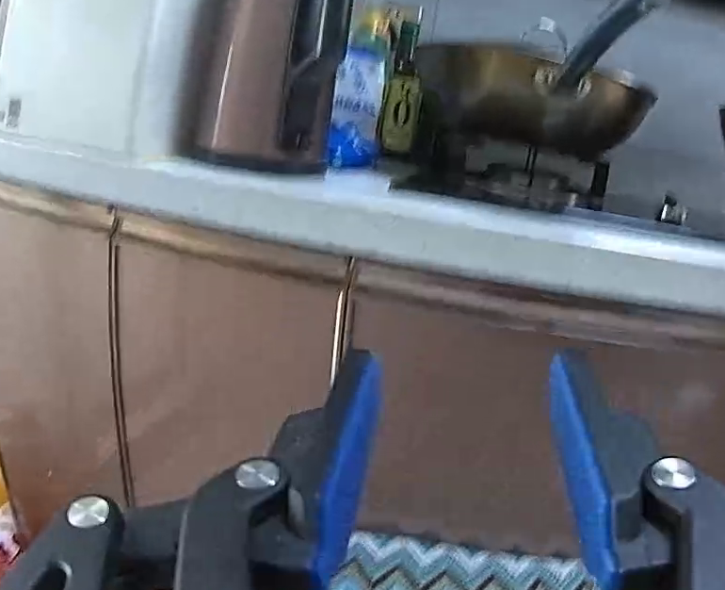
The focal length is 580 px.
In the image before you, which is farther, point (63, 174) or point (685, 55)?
point (685, 55)

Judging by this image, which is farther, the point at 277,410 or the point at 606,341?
the point at 277,410

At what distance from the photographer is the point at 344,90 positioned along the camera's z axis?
67.8 cm

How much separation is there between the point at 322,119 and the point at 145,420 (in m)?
0.383

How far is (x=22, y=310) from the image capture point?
0.629m

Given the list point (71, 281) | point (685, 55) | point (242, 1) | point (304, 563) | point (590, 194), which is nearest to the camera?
point (304, 563)

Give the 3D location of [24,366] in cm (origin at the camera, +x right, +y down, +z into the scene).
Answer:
(-43.9, 10.5, 65.3)

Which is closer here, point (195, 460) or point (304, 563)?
point (304, 563)

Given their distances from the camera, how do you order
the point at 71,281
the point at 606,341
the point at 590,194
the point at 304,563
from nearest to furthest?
1. the point at 304,563
2. the point at 606,341
3. the point at 71,281
4. the point at 590,194

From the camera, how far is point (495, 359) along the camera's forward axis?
49.1cm

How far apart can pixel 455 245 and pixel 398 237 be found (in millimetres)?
47

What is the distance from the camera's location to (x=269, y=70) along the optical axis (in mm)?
523

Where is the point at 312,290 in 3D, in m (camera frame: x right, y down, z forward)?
(-0.045, -0.003, 0.516)

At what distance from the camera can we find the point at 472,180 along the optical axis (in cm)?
71.3

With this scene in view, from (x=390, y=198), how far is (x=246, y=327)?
0.183 m

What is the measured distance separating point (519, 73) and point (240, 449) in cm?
49.6

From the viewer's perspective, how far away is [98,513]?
0.255 ft

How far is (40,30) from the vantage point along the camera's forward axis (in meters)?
0.529

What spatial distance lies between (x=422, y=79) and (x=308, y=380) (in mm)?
385

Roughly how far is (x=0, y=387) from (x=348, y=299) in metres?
0.541

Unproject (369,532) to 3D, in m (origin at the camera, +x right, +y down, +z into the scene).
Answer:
(-0.001, 0.249, 0.571)

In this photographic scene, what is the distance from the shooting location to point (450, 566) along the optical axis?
20.76 inches

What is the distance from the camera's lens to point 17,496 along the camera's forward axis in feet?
2.444
